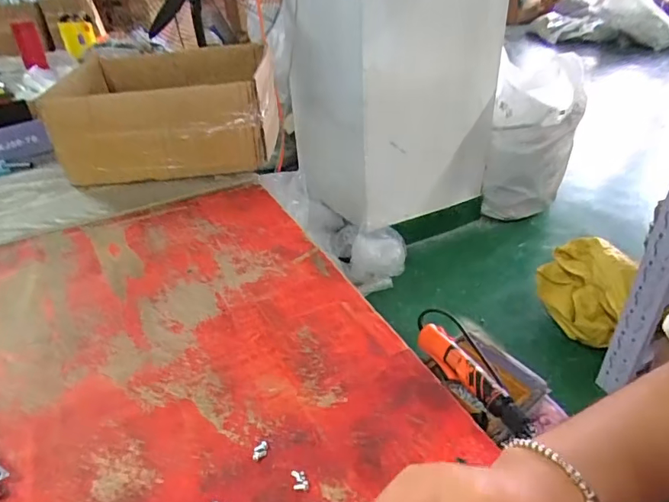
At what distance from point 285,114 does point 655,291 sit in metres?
1.988

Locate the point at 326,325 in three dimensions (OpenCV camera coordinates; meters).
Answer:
(-0.009, 0.085, 0.537)

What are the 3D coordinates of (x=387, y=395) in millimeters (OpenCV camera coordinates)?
(50, 137, 448)

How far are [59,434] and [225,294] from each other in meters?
0.237

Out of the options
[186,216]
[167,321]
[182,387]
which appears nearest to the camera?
[182,387]

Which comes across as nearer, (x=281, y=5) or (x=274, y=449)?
(x=274, y=449)

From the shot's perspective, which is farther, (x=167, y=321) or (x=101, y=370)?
(x=167, y=321)

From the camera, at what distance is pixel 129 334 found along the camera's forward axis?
21.33 inches

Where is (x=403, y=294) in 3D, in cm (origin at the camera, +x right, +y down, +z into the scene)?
(27.6, 17.8, 191.7)

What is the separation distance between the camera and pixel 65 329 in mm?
551

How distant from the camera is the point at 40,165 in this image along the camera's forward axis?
102.7cm

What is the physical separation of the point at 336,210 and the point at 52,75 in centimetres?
116.7

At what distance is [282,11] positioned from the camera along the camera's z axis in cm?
221.4

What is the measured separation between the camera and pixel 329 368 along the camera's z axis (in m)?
0.482

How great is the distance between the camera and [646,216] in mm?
2452

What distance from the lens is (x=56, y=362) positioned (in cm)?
51.0

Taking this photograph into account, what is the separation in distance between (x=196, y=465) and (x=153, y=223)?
1.617 ft

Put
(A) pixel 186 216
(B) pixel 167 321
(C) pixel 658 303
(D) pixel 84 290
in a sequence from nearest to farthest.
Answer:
(B) pixel 167 321 < (D) pixel 84 290 < (A) pixel 186 216 < (C) pixel 658 303

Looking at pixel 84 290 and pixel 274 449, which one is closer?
pixel 274 449

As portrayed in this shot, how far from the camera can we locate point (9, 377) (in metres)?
0.499

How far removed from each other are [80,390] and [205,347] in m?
0.130

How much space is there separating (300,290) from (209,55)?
812mm

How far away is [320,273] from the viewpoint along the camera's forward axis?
627 millimetres
